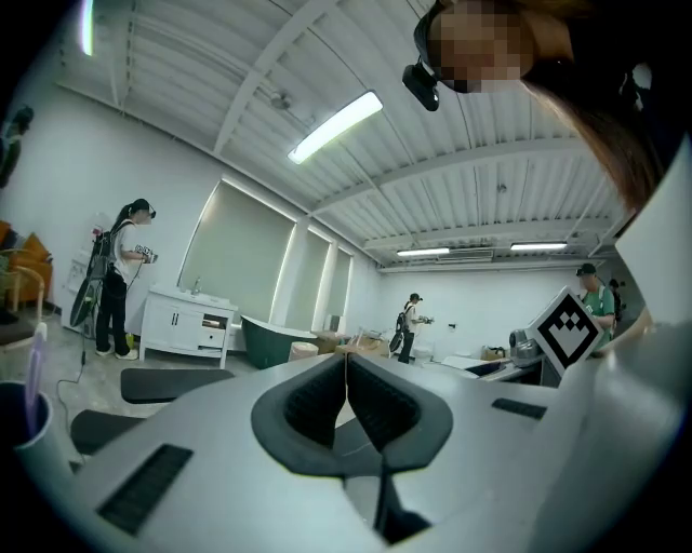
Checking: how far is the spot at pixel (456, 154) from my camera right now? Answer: It's roughly 1602 millimetres from the lens.
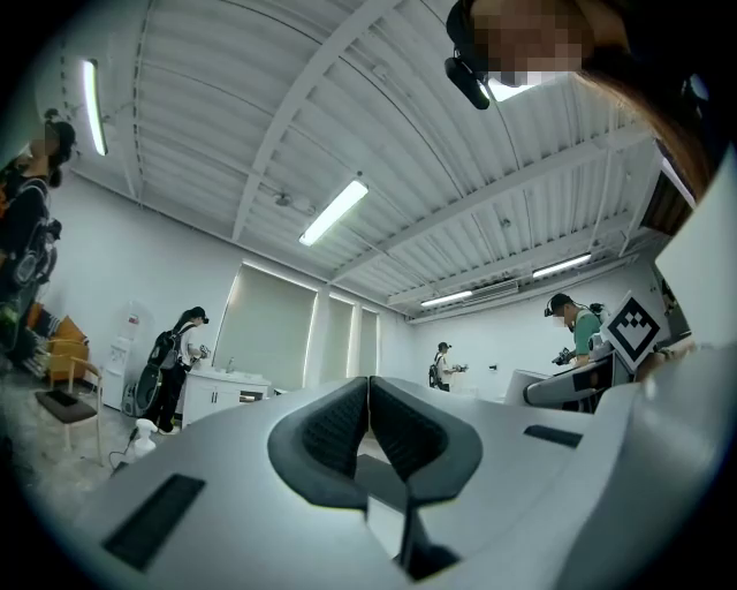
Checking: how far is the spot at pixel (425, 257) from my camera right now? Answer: It's roughly 3355 millimetres from the lens.
